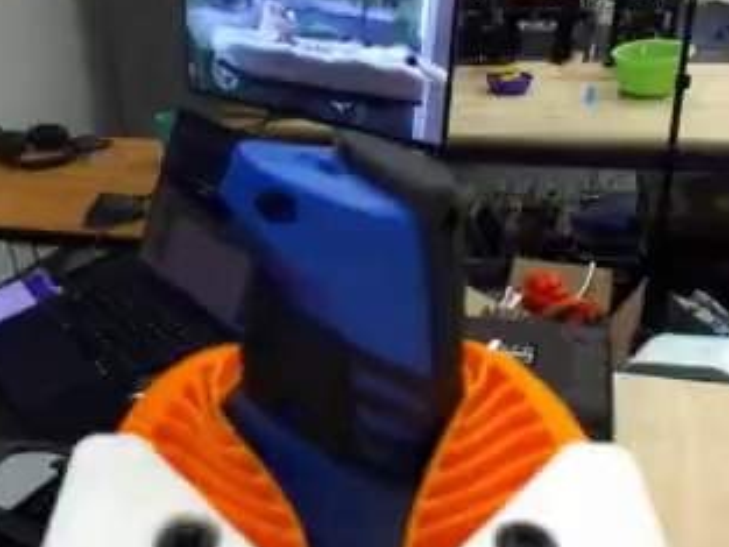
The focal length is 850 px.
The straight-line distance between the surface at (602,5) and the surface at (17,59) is 11.4 feet.
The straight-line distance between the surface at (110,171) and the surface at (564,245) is 5.0 feet.
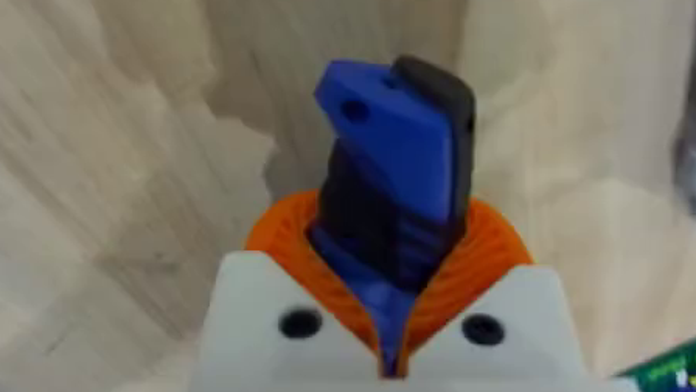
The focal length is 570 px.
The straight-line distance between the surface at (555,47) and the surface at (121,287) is 0.7 feet.
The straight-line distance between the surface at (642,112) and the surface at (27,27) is 0.8 feet.
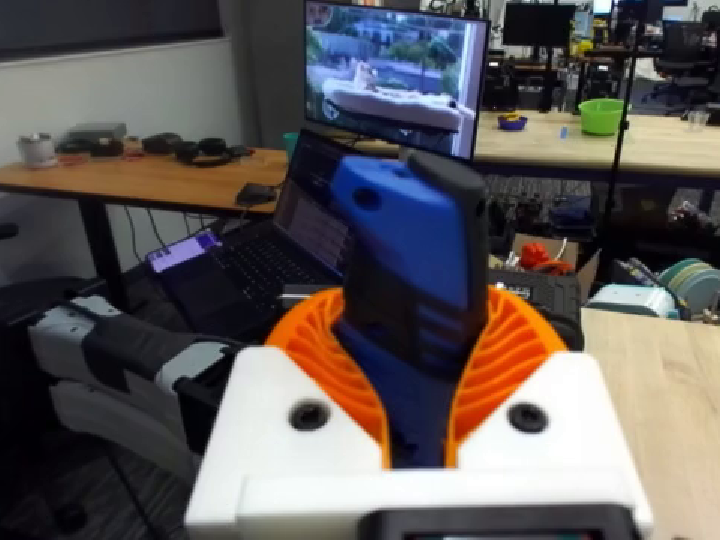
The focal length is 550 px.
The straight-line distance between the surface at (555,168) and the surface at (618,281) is 3.6 feet.
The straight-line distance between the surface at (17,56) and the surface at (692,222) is 9.3 feet.
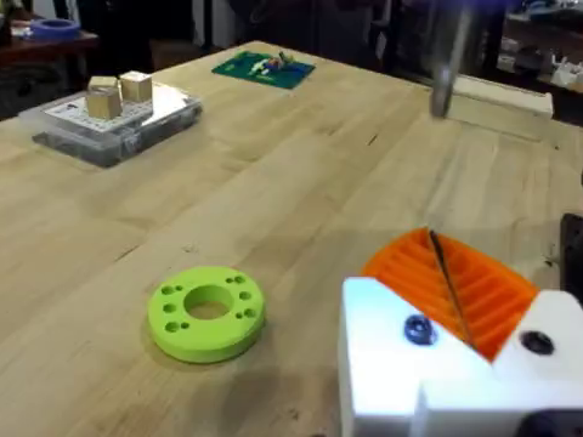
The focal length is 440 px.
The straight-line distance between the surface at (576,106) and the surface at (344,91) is 3.5 feet.
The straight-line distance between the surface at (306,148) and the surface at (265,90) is 0.7 feet.
